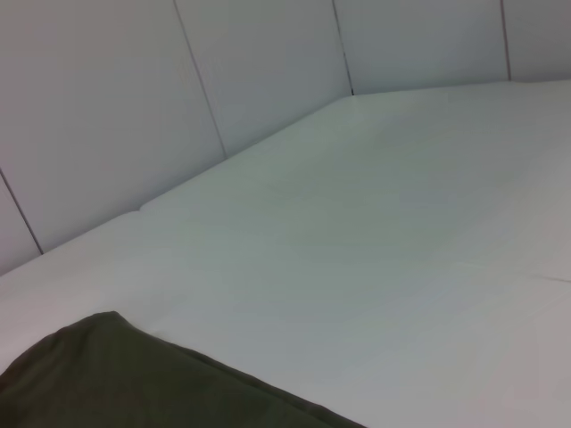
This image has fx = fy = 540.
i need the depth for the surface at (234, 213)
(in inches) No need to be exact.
30 inches.

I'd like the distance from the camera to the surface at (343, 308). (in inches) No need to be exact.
19 inches.

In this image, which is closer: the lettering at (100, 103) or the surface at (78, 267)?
The camera can't see the lettering from here.

